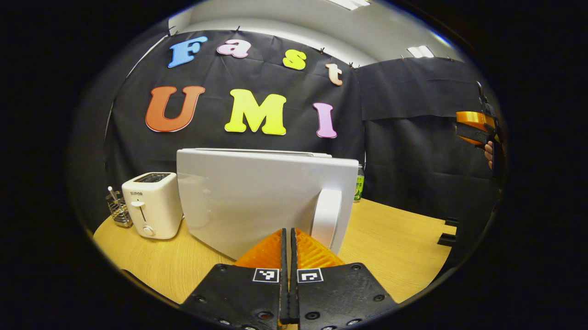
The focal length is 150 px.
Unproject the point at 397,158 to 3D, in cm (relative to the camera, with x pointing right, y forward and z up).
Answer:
(75.6, 85.8, 7.1)

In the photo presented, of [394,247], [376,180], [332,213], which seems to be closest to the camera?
[332,213]

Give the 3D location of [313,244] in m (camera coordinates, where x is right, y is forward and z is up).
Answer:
(0.018, 0.107, -0.075)

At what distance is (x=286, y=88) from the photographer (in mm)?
797

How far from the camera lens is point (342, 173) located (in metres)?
0.146

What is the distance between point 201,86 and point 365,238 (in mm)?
1025

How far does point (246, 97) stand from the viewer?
69.4cm

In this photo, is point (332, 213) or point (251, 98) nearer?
point (332, 213)

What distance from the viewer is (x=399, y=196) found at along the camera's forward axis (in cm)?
84.0

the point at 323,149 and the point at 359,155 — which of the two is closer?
the point at 323,149

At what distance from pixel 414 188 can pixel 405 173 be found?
0.458 ft

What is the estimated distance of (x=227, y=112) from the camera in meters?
0.651

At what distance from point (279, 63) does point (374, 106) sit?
32.09 inches

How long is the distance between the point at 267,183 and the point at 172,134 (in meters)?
0.664

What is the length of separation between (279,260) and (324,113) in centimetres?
97.5

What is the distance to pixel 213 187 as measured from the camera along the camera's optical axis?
0.632 ft

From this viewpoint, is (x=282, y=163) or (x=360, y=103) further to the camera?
(x=360, y=103)

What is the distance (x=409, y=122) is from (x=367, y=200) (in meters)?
0.707

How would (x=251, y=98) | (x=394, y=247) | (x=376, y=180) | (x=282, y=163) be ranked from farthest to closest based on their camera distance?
(x=376, y=180) > (x=251, y=98) > (x=394, y=247) > (x=282, y=163)

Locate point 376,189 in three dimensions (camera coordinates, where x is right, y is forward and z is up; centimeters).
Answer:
(65.7, 100.1, -20.3)

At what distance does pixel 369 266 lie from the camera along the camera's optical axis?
220mm

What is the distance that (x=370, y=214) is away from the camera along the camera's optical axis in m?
0.514

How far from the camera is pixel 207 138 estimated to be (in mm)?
615
